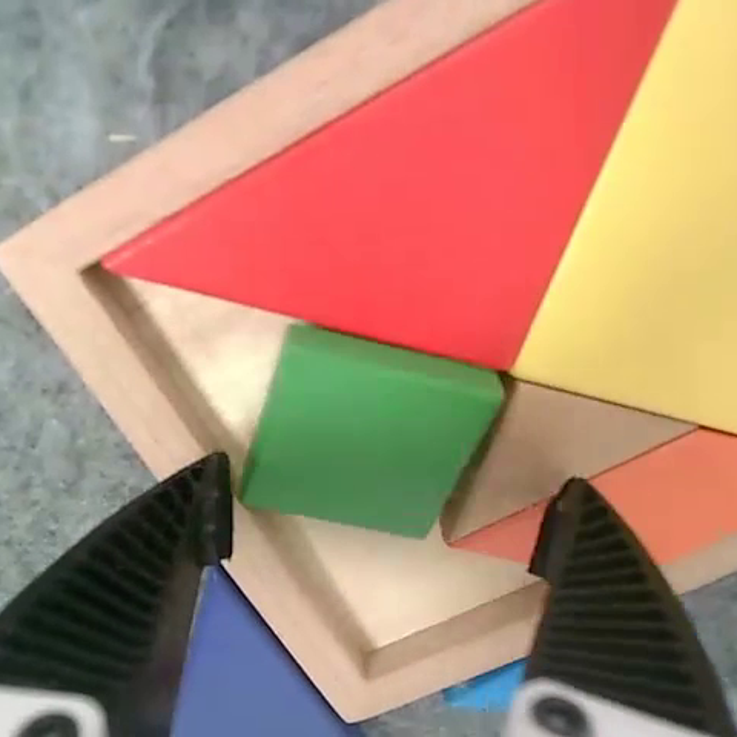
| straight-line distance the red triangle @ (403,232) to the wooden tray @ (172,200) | 4 centimeters. |
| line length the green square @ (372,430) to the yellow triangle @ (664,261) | 5 centimeters. |
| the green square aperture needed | 4 centimeters. |
